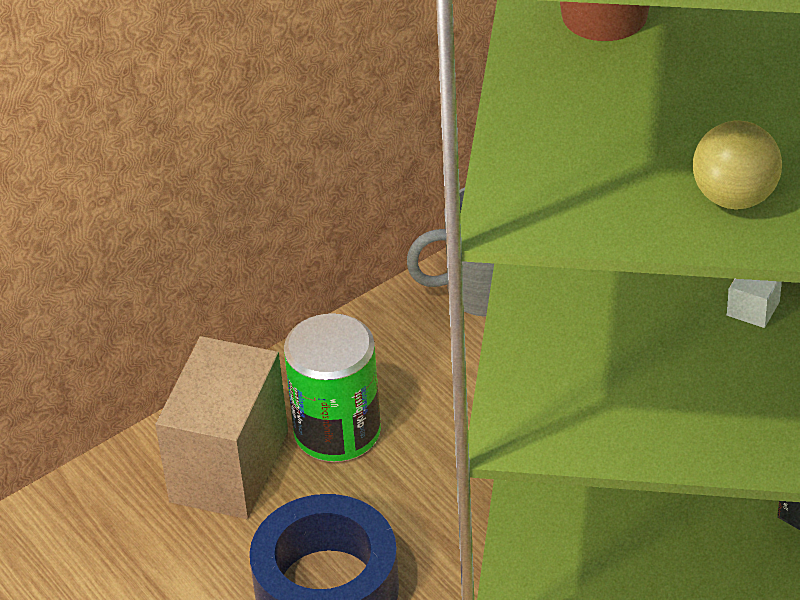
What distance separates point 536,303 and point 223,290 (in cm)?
54.7

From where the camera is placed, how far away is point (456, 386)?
1.575m

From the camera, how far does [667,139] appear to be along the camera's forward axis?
155.5 centimetres

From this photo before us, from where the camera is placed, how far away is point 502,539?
73.58 inches

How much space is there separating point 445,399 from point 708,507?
9.90 inches

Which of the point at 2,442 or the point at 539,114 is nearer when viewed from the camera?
the point at 539,114

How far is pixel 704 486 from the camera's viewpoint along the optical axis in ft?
5.316

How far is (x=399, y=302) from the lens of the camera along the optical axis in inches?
81.72

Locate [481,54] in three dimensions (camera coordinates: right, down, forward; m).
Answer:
(0.080, -0.240, 2.270)

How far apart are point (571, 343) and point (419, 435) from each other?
0.912 ft

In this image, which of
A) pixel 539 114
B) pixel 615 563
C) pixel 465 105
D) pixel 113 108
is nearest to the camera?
pixel 539 114

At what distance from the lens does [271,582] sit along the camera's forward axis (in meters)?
1.800

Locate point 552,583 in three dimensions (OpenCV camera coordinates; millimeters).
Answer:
(121, 224, 1835)

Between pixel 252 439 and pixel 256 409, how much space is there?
0.025m

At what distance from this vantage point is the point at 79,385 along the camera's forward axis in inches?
85.62

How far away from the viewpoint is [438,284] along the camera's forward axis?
2057 millimetres

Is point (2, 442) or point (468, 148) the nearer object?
point (2, 442)
